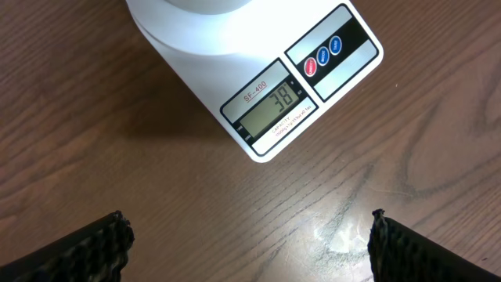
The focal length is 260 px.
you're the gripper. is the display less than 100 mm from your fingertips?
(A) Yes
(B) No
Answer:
B
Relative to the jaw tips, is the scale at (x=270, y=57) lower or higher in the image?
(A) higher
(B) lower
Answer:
A
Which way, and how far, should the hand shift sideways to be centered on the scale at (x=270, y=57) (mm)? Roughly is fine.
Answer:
15 mm right
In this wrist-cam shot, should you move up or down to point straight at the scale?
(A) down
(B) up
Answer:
B
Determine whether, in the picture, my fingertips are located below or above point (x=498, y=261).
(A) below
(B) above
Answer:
B
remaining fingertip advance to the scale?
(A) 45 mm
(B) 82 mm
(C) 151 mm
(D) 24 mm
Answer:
C
